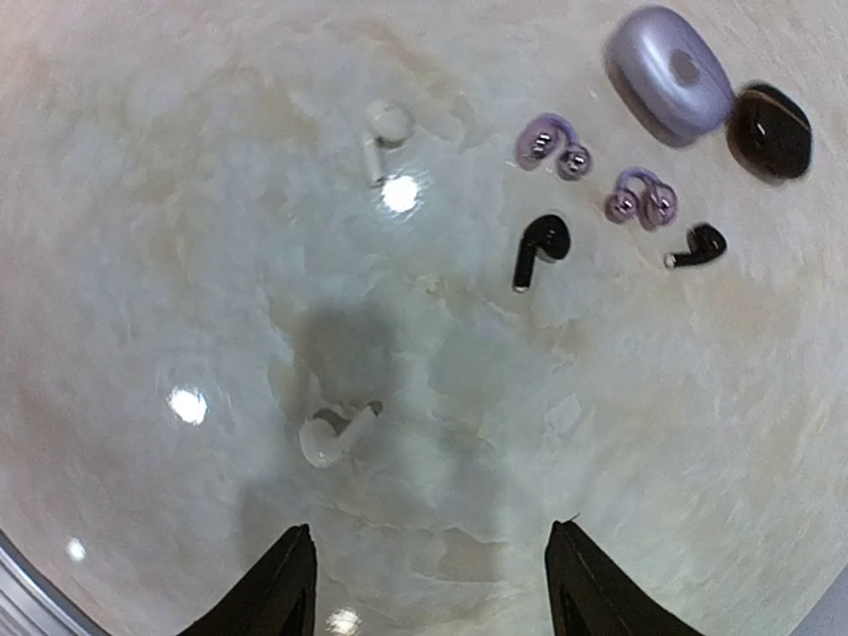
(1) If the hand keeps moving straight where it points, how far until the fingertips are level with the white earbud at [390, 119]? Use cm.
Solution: 11 cm.
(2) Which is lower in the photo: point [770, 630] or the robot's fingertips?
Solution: Point [770, 630].
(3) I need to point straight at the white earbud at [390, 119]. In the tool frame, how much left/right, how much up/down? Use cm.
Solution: Left 1 cm; up 9 cm.
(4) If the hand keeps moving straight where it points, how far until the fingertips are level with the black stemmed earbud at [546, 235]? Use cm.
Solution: 10 cm.
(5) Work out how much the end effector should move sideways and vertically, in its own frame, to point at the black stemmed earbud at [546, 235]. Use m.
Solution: Right 0.05 m; up 0.05 m.
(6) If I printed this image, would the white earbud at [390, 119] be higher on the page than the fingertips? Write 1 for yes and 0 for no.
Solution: 1.
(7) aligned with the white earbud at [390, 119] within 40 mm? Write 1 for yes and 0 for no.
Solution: 0
